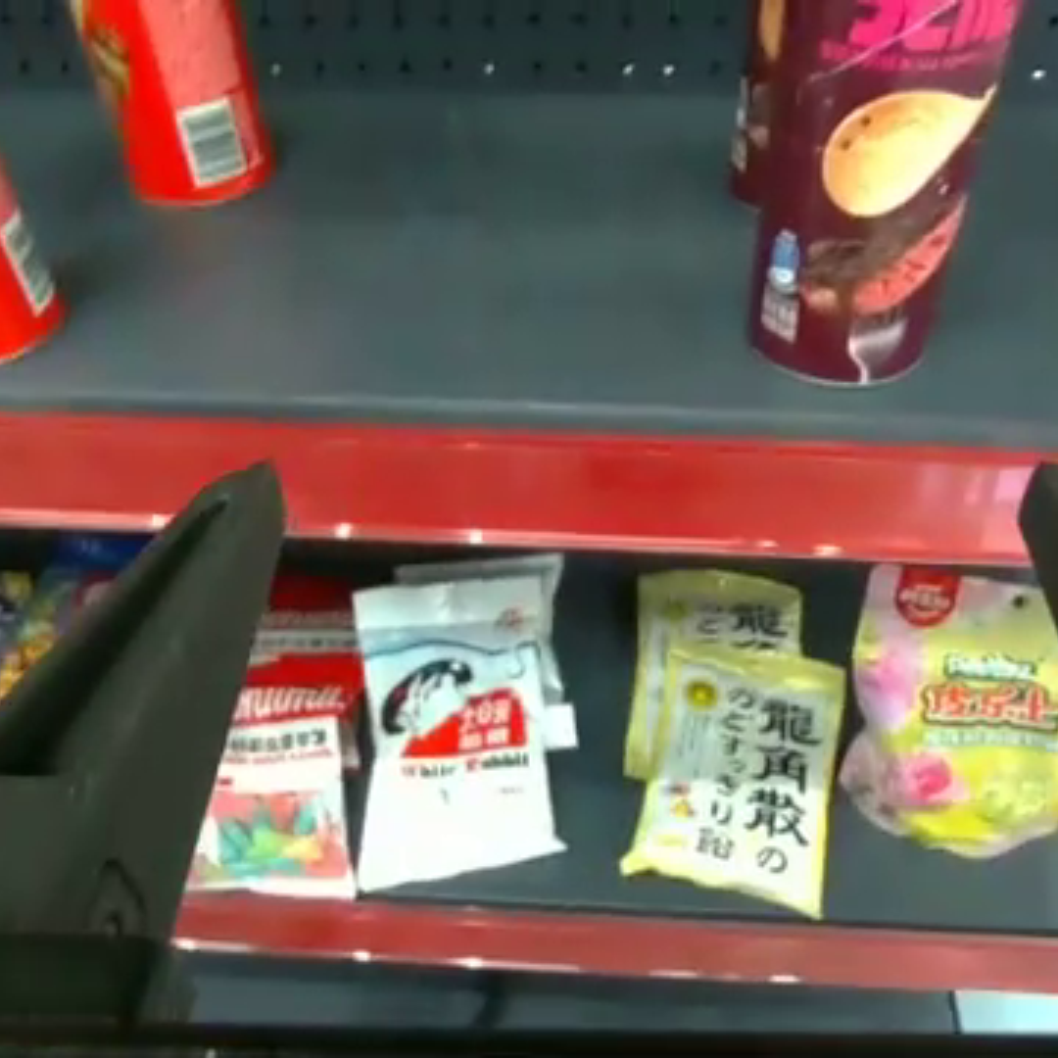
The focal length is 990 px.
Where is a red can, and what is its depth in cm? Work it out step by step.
Location: (160, 45)
Endpoints: (110, 112), (251, 69)
Size in pixels = sqrt((251 - 110)**2 + (112 - 69)**2) = 147 px
Actual size ~ 6.5 cm
Depth = focal length * actual size / size in pixels = 990 * 6.5 / 147 = 43.8 cm
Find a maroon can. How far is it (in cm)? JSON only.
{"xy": [886, 83], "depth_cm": 27.3}
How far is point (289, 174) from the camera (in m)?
0.487
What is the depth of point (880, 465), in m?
0.332
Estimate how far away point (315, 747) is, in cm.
69.9
